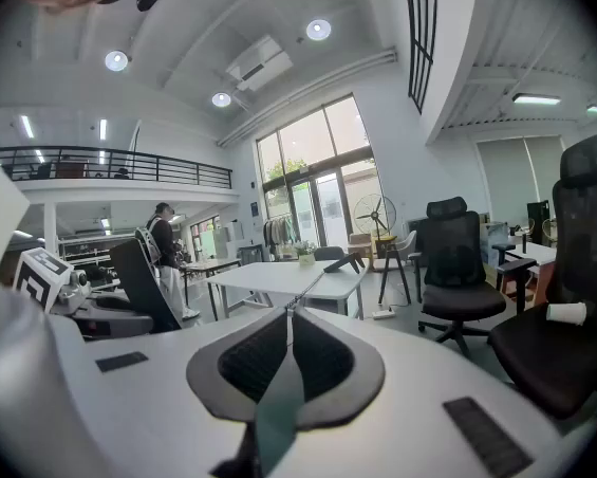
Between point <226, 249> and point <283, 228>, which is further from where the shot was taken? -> Point <226, 249>.
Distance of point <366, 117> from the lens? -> Approx. 10.3 feet.
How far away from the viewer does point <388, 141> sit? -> Approx. 9.9 feet.
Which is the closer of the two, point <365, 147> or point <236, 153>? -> Point <365, 147>.
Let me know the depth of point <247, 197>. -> Approx. 16.6 feet.
